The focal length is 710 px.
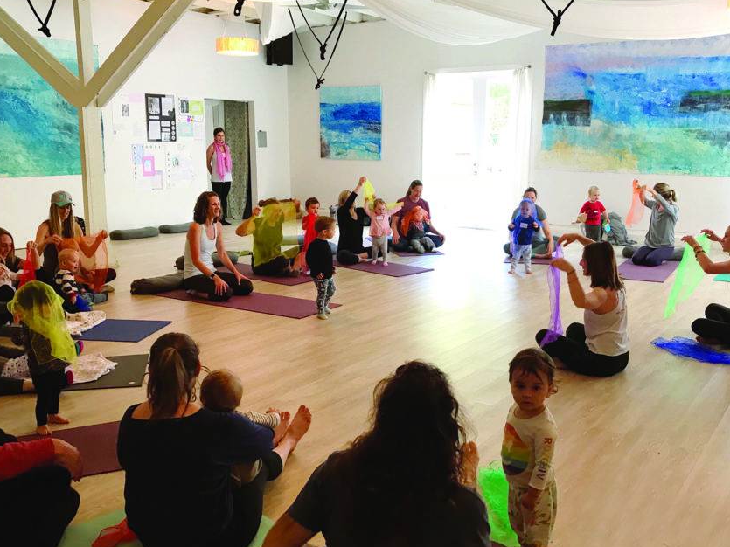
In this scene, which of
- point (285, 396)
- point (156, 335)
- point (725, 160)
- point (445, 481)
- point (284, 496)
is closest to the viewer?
point (445, 481)

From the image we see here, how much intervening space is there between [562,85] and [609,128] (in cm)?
97

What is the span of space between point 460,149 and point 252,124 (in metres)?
3.81

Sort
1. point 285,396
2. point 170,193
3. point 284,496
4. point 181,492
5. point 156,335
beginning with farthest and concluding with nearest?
point 170,193 > point 156,335 > point 285,396 > point 284,496 > point 181,492

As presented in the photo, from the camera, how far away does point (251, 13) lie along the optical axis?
11.6 meters

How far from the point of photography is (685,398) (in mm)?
4095

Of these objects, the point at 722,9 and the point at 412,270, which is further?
the point at 412,270

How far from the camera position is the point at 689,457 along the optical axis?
3.34 m

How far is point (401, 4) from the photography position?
6223 millimetres

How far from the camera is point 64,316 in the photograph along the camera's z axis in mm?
3567

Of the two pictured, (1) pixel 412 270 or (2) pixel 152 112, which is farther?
(2) pixel 152 112

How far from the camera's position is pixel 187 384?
90.1 inches

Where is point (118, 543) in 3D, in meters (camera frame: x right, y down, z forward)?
(-0.89, 0.98, 2.59)

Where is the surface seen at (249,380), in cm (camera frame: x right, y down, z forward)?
(-71, 66, 438)

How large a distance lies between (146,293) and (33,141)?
13.0 feet

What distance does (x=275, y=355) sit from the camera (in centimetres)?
492

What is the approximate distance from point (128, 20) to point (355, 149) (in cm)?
430

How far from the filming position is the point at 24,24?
932 centimetres

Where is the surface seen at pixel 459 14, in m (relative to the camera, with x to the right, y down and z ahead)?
(0.88, -2.41, 6.66)

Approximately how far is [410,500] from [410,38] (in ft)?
37.4

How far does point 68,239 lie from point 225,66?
7058mm

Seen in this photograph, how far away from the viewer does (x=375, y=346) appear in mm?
5147

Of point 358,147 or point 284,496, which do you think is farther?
point 358,147
